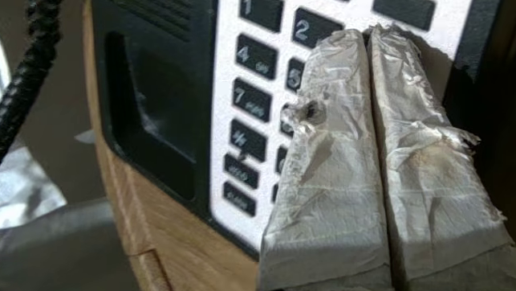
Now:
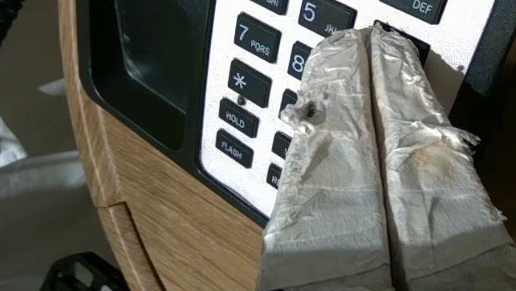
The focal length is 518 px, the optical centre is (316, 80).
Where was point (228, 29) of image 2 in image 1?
[226, 92]
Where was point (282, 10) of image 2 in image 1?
[270, 76]
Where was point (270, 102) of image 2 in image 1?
[267, 157]
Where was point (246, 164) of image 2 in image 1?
[251, 213]
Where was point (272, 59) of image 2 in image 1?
[266, 119]
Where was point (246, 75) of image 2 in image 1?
[245, 133]
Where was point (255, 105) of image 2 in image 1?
[254, 159]
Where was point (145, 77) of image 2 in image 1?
[160, 130]
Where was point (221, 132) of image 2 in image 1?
[226, 184]
